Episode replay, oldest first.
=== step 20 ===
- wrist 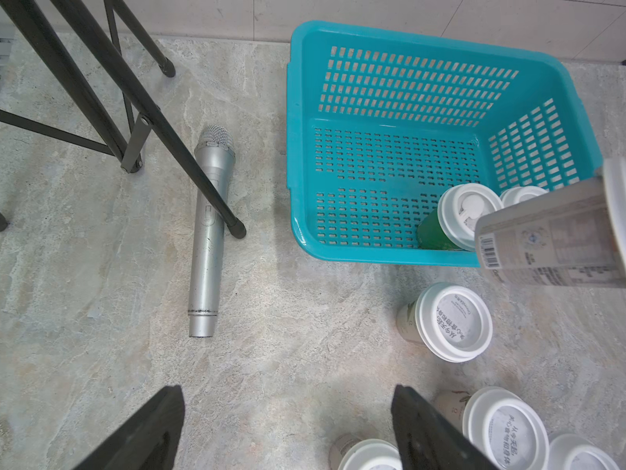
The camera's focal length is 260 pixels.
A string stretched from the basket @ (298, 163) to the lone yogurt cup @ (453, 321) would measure 209 mm.
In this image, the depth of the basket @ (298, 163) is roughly 247 mm.
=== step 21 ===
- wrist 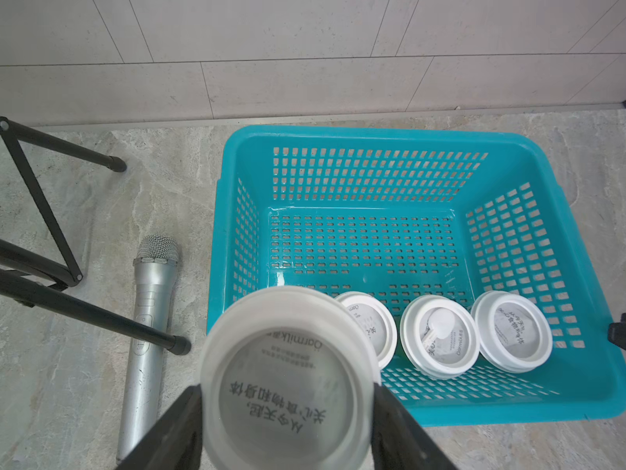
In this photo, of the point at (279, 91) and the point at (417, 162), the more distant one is the point at (279, 91).
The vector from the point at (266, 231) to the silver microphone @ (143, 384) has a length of 204 mm.
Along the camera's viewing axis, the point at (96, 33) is 296 mm out.
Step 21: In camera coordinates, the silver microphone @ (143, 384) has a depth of 242 mm.
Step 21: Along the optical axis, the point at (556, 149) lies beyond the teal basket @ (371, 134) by 171 mm.
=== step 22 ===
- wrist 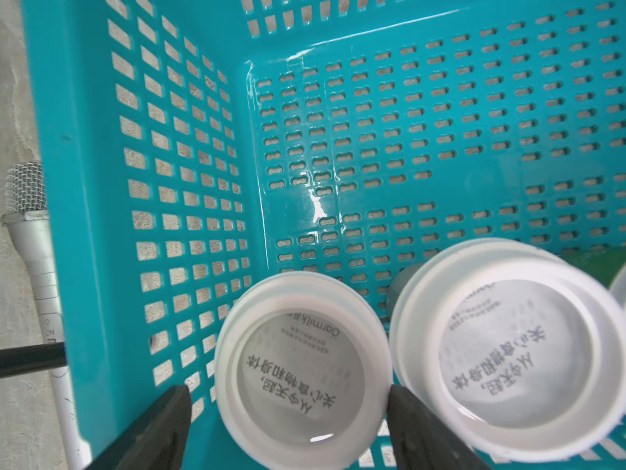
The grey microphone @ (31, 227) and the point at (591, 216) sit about 321 mm from each other.
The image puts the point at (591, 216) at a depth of 168 mm.
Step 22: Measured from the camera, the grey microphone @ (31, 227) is 135 mm away.
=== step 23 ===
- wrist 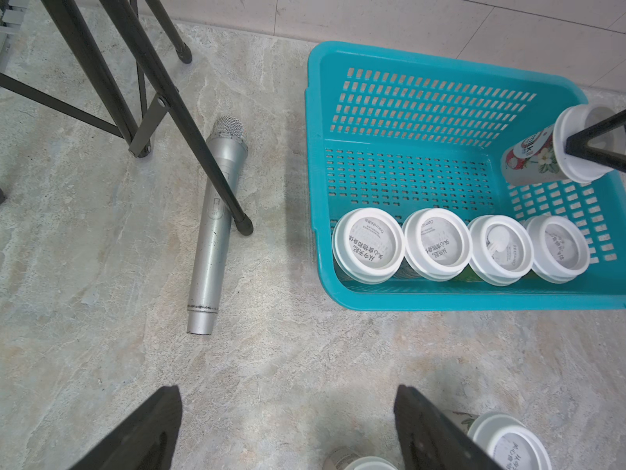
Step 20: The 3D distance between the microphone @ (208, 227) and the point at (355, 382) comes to 230 mm.
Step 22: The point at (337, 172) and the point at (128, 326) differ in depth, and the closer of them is the point at (128, 326).
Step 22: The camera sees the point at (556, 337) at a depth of 96 mm.
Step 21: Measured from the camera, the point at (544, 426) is 312 mm away.
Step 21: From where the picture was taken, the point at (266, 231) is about 345 mm away.
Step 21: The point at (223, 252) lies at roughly 225 mm from the camera.
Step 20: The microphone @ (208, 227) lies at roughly 282 mm from the camera.
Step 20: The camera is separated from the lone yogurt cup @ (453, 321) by 269 mm.
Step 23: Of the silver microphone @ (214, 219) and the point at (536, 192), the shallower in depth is the silver microphone @ (214, 219).
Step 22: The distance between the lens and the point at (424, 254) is 170 mm.
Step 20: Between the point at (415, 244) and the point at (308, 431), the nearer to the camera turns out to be the point at (308, 431).
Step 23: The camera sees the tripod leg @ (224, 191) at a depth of 248 mm.
